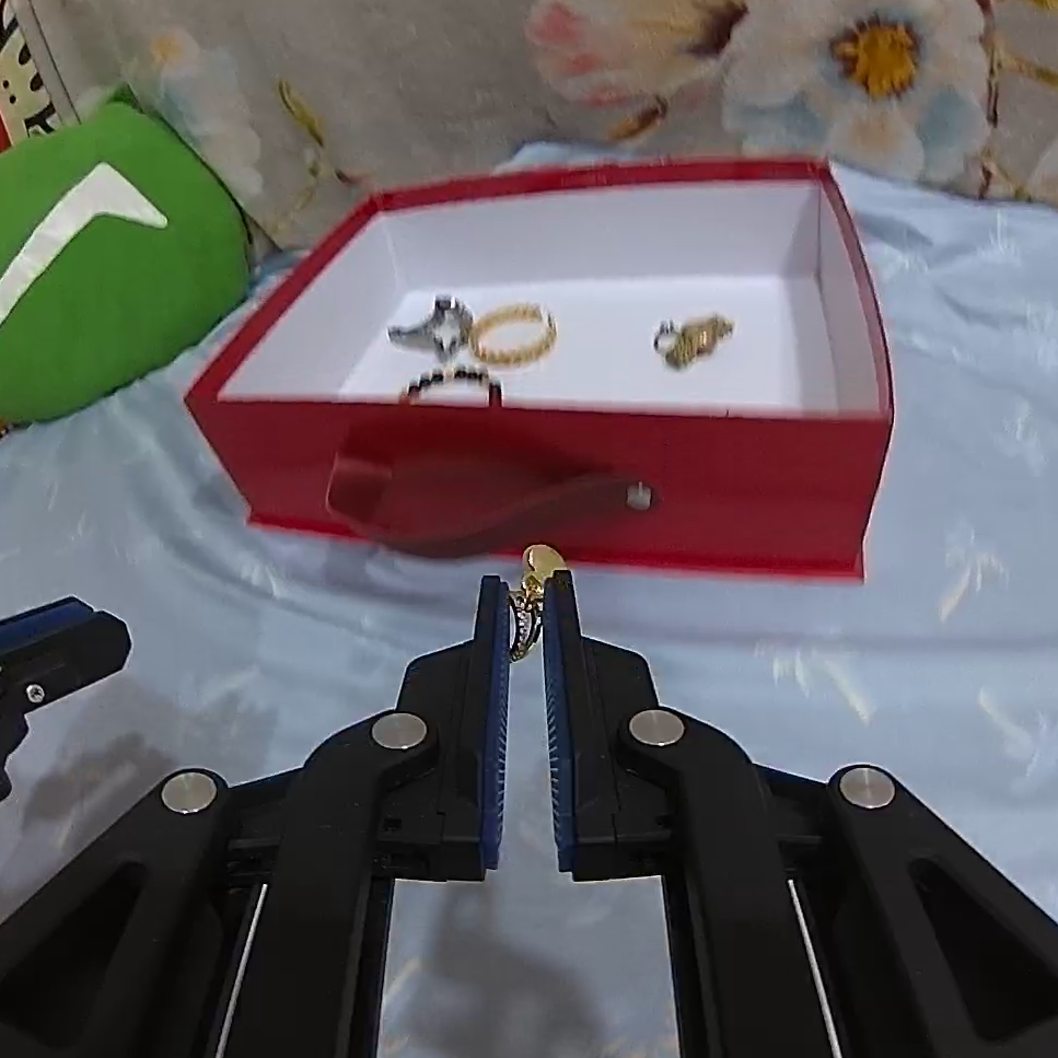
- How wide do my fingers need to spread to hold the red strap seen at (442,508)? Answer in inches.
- 1.6 inches
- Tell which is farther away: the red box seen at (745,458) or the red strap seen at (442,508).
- The red strap is further away.
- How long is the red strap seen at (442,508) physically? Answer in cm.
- It's about 12.2 centimetres long.
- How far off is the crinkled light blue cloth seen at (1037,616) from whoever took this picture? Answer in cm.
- Maybe 22.3 centimetres.
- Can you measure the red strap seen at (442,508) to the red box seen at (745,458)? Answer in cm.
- That's roughly 13.2 centimetres.
